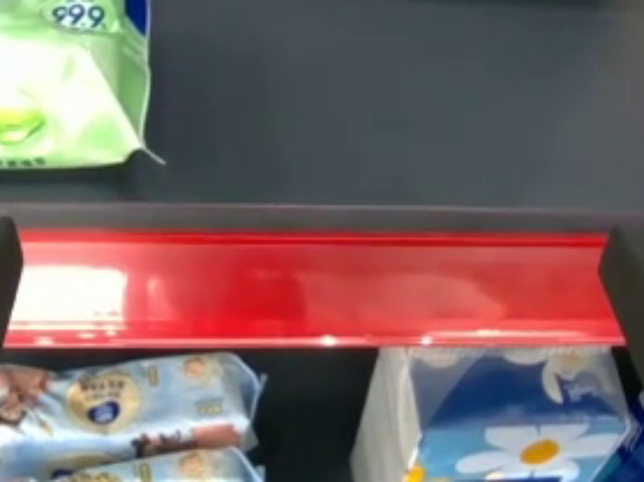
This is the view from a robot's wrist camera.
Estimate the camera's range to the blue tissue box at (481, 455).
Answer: ~19.2 in
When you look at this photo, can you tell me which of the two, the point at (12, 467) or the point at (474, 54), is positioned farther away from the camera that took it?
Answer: the point at (12, 467)
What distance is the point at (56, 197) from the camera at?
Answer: ~9.6 in
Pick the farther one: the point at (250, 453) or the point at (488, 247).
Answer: the point at (250, 453)
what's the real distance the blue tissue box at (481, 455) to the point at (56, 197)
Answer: ~13.5 in
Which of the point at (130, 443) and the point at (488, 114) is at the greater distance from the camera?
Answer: the point at (130, 443)
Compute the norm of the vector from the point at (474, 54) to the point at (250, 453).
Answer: ~17.0 in
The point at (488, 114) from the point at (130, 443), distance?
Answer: ~14.8 in
